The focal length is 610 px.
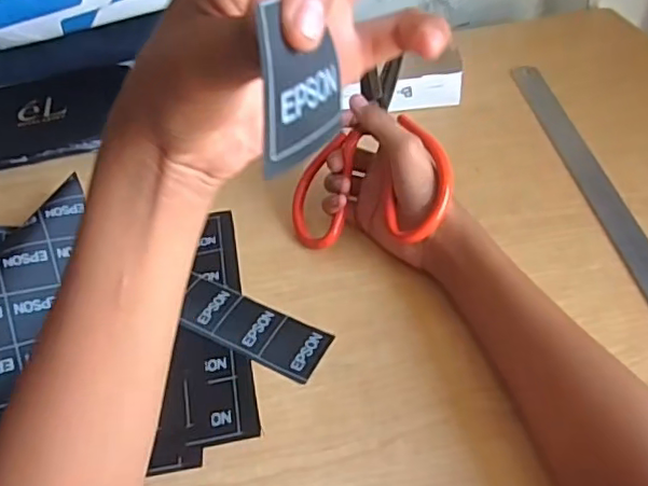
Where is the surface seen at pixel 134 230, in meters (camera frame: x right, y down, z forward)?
(-0.078, -0.006, 0.248)

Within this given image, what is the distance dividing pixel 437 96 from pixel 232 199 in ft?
0.760

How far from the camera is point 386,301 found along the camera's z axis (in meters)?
0.453

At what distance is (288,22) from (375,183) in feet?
1.175

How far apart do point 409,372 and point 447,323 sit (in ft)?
0.144

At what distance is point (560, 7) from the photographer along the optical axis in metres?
0.817

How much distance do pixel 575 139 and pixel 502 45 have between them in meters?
0.186

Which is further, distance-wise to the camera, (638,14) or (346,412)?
(638,14)

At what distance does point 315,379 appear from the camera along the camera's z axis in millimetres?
417

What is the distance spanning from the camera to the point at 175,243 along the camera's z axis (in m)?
0.259

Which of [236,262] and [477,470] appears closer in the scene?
[477,470]

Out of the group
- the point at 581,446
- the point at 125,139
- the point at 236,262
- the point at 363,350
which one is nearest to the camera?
the point at 125,139

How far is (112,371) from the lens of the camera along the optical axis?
25.5 centimetres

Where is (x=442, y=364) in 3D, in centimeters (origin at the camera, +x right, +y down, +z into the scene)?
(7.6, 7.7, 41.5)

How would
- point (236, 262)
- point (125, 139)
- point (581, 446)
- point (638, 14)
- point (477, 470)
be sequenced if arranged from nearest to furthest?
point (125, 139) < point (581, 446) < point (477, 470) < point (236, 262) < point (638, 14)

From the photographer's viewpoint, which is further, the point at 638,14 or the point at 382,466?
the point at 638,14

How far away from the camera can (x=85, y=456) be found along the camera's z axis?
25.3 centimetres

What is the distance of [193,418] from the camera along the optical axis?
401 millimetres

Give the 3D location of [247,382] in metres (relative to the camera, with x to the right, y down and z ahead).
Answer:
(-0.052, 0.091, 0.418)

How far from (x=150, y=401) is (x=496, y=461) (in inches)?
8.05

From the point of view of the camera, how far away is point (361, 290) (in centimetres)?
46.2

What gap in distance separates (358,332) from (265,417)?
0.086m

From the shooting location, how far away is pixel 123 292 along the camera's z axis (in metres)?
0.252
